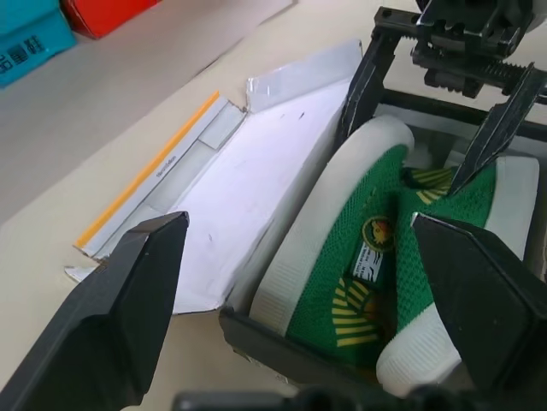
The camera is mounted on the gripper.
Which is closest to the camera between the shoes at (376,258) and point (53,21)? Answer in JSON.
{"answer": "shoes at (376,258)"}

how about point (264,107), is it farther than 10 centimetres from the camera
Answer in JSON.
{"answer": true}

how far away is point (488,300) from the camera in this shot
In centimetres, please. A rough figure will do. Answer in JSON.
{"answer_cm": 7}

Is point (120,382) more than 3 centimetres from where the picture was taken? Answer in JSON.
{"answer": true}

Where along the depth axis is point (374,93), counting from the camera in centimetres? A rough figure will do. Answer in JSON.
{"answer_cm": 22}

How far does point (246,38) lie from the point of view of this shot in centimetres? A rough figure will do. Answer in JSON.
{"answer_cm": 39}

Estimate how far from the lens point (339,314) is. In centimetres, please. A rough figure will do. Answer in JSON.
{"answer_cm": 18}

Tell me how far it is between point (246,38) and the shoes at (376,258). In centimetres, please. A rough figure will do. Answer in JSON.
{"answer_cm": 31}

